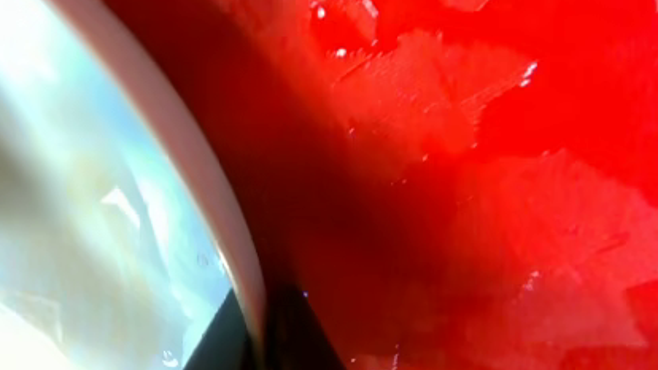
The lateral offset of the plate located at (0, 119) from the gripper fingertips is 2 inches to the left.
For the fingertips to be even with the plate located at (0, 119), the arm must advance 1 inch.
To be aimed dead at the tray located at (525, 151), I should move in my camera view up.
On the wrist cam picture, the plate located at (0, 119) is away from where the fingers aim, vertically, by 1 inch up.
